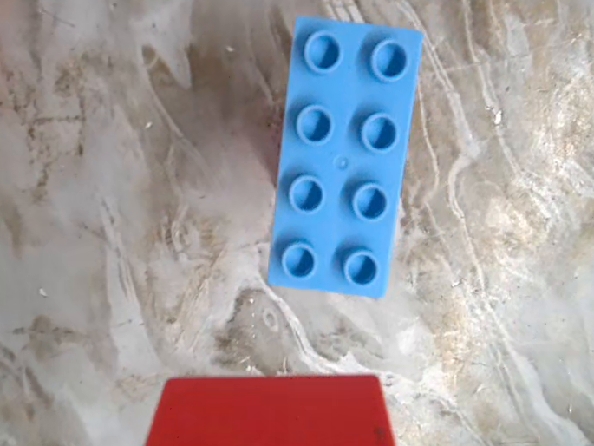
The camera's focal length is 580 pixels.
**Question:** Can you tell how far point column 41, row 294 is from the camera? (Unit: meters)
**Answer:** about 0.230 metres

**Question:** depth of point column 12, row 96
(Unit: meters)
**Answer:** about 0.219 metres

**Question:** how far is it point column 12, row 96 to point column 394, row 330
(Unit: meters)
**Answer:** about 0.170 metres

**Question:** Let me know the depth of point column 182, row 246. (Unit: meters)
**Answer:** about 0.229 metres

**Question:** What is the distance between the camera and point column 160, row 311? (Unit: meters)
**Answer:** about 0.232 metres

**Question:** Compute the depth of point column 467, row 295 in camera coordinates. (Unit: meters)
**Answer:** about 0.235 metres

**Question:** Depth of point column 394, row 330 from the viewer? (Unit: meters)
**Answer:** about 0.236 metres

